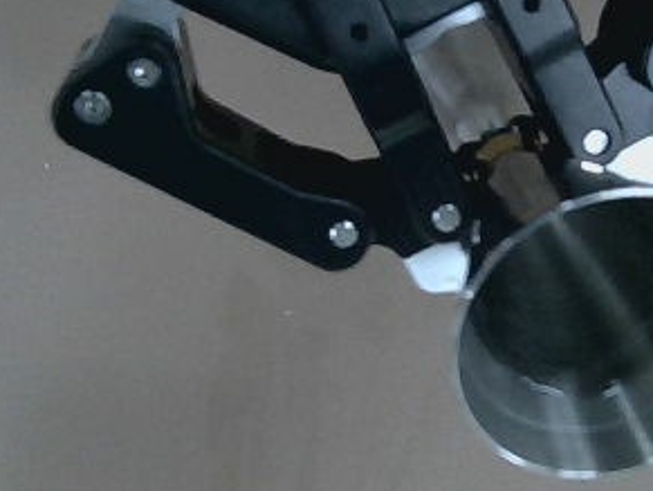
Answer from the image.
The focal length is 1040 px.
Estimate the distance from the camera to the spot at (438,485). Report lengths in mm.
I'd estimate 389 millimetres.
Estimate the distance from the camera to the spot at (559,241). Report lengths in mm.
I'd estimate 162 millimetres.
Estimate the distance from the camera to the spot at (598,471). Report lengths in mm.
I'd estimate 152 millimetres.
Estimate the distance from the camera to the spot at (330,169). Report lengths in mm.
I'd estimate 195 millimetres.
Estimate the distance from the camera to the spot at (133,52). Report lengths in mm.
I'd estimate 171 millimetres.
